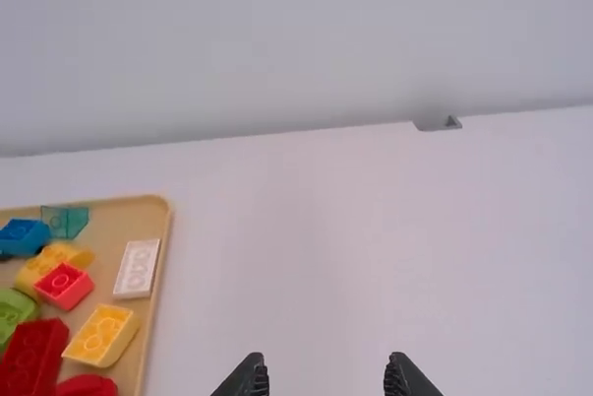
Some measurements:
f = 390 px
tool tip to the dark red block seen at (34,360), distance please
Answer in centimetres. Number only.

29.3

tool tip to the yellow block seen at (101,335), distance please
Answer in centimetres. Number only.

27.1

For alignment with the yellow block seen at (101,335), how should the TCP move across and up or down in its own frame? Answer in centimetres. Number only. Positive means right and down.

-17.4, 12.9

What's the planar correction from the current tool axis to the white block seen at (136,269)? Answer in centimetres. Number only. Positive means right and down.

-17.8, 11.7

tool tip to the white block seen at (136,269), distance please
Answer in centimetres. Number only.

32.1

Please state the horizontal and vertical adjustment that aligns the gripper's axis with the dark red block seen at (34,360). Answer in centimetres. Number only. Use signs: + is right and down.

-21.6, 13.6

